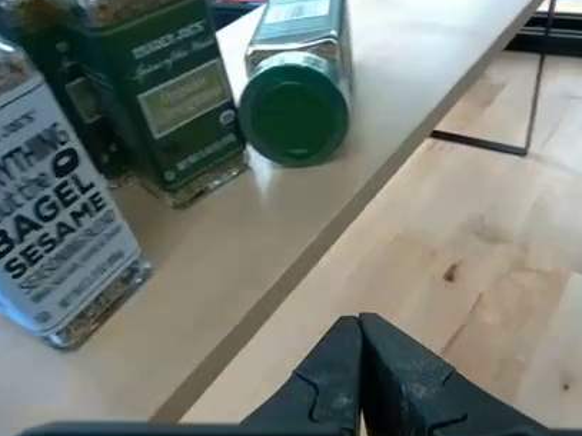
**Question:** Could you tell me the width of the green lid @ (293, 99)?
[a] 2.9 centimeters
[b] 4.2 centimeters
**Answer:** b

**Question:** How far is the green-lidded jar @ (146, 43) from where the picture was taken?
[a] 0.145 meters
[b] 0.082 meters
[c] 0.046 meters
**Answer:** a

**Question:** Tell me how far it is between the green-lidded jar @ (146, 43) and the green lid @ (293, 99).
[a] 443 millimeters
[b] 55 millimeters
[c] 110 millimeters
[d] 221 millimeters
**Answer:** b

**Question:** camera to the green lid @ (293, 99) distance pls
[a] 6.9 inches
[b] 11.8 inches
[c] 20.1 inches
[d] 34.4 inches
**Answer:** a

